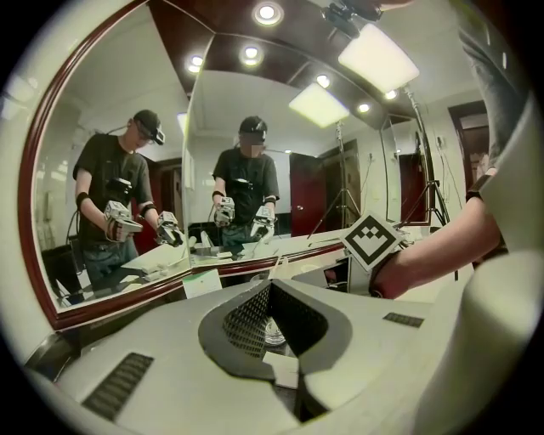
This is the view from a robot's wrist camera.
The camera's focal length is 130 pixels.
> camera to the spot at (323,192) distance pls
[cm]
Maybe 211.5 cm.
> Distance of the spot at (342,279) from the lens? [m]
Roughly 0.172 m from the viewpoint.
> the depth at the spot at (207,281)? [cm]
Estimated at 28.5 cm.
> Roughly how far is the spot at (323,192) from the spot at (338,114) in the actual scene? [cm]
About 144.6 cm apart.
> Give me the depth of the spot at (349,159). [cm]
The depth is 156.8 cm.
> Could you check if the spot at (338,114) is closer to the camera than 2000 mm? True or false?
true
